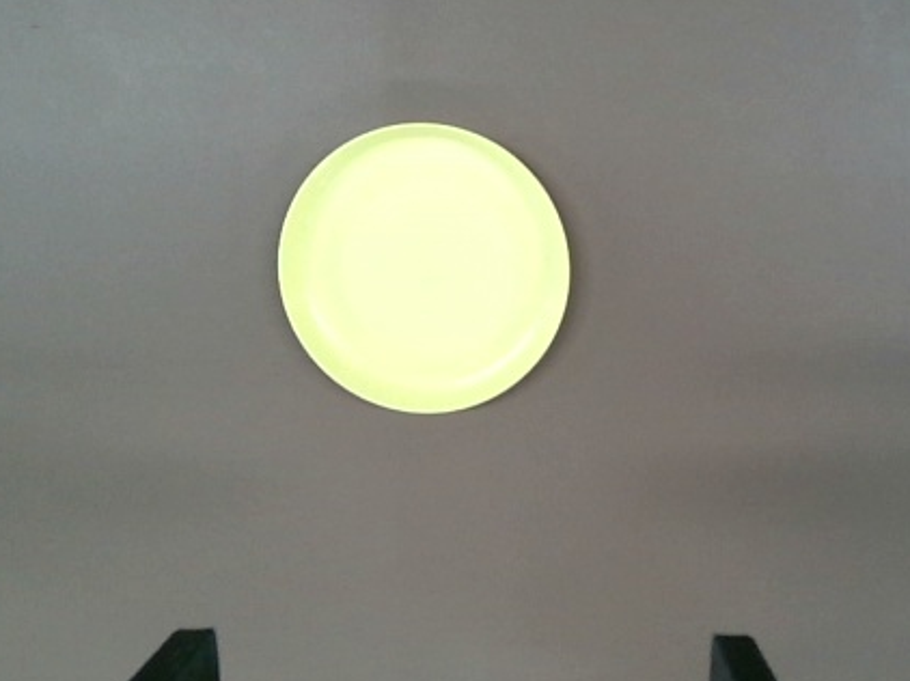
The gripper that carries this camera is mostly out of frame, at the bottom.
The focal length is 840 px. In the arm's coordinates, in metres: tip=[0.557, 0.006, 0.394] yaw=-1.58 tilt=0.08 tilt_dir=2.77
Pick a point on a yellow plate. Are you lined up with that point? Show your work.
Yellow plate: pixel (425, 272)
Where the gripper would land: (523, 332)
Error right in the picture ≈ -0.062 m
Error up in the picture ≈ 0.039 m
Picture right, in the arm's axes = (cos(yaw), sin(yaw)) = (cos(-1.58), sin(-1.58)) = (-0.009, -1.000)
Picture up, in the arm's axes = (-sin(yaw), cos(yaw)) = (1.000, -0.009)
Move = error right × picture right + error up × picture up = -0.062 × (-0.009, -1.000) + 0.039 × (1.000, -0.009) = (0.040, 0.062) m
New position = tip + move = (0.557, 0.006) + (0.040, 0.062) = (0.597, 0.068) m
Length of the move = √(0.040² + 0.062²) = 0.074 m
Lined up (within 0.02 m)? 0.074 ≥ 0.02, so no
